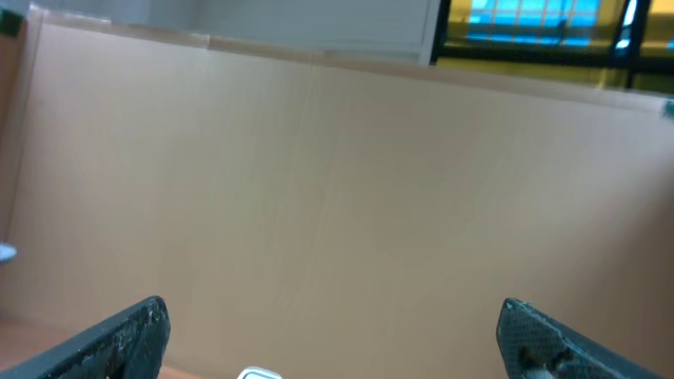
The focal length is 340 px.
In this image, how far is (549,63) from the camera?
2275 mm

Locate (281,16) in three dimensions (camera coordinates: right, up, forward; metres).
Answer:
(-0.400, 1.326, 2.615)

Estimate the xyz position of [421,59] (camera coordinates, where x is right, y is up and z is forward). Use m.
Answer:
(0.609, 0.894, 2.358)

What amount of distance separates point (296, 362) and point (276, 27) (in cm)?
250.7

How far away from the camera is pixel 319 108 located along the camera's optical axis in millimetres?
769

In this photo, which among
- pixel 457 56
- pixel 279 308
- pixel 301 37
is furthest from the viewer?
pixel 301 37

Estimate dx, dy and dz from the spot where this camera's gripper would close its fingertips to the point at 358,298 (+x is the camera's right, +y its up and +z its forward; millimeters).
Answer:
(53, -200, 633)

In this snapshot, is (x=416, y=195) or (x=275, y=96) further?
(x=275, y=96)

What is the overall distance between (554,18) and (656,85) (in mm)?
748

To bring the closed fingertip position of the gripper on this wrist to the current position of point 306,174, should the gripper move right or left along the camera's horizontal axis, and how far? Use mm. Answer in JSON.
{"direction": "left", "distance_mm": 60}

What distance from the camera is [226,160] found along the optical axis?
805 mm

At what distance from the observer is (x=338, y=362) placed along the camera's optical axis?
728mm

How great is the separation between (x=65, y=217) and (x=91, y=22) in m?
0.516

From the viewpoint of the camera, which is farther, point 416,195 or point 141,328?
point 416,195

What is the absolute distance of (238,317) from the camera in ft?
2.559

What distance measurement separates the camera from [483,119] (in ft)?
2.294

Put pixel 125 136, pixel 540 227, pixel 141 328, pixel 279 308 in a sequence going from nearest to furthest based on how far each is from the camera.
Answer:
pixel 141 328 → pixel 540 227 → pixel 279 308 → pixel 125 136

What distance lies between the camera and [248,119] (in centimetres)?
80.0

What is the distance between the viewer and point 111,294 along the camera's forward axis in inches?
33.28

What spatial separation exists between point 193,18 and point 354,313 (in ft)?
9.657

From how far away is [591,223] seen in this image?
0.648m

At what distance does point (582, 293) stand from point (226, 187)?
0.768 m

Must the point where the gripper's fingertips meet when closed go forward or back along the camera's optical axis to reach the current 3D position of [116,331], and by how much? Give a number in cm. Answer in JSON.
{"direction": "back", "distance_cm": 2.2}

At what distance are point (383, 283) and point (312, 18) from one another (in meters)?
2.367

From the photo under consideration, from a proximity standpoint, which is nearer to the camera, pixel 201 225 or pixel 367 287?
pixel 367 287

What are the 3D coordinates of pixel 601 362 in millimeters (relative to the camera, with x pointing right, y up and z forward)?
(48, -31, 61)

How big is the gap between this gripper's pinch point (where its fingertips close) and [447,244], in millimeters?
652
